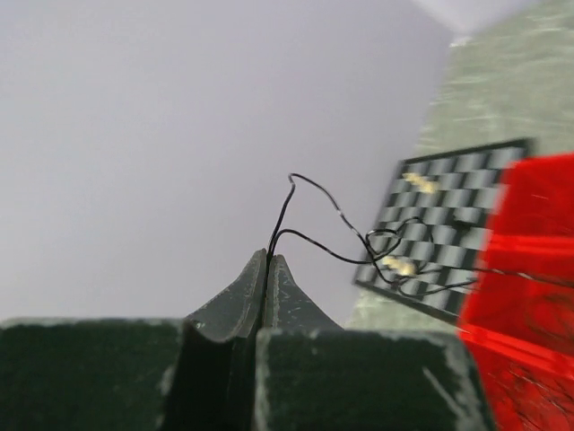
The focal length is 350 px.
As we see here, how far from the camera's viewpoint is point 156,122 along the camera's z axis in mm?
661

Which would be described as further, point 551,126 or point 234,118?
point 234,118

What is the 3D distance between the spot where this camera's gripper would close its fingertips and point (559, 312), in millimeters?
442

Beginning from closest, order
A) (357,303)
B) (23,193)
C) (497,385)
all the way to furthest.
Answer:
(497,385) < (23,193) < (357,303)

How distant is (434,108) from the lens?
2.756 ft

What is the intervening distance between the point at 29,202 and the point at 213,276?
34.7cm

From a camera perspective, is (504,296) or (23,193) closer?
(504,296)

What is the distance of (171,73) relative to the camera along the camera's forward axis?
66.7 centimetres

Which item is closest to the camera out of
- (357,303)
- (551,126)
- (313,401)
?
(313,401)

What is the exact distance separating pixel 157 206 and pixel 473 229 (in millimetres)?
558

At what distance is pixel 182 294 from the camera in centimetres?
68.6

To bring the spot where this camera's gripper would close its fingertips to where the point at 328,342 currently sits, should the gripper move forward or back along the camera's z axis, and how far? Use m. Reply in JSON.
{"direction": "back", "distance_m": 0.116}

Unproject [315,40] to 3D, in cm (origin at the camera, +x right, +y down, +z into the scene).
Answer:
(6.4, -38.6, 76.2)

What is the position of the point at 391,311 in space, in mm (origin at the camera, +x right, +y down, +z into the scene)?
(206, 182, 683)

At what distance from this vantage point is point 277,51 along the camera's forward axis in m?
0.73

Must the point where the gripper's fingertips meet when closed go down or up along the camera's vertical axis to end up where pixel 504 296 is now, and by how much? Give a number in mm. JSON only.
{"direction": "down", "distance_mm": 85}

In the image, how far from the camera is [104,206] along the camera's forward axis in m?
0.64

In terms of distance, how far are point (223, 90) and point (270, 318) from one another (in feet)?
2.27

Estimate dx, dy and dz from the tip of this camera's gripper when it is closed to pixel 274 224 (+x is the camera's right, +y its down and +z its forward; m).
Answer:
(-0.017, -0.003, 0.594)

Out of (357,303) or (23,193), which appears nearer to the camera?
(23,193)

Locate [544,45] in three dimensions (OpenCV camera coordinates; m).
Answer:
(0.461, -0.306, 0.618)

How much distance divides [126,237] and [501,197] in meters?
0.62

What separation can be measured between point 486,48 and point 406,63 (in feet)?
0.55

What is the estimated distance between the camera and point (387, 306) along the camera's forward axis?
698mm

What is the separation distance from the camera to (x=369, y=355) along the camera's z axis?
32mm

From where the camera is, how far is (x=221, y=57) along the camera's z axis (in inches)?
27.47

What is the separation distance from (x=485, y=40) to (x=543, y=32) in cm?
15.0
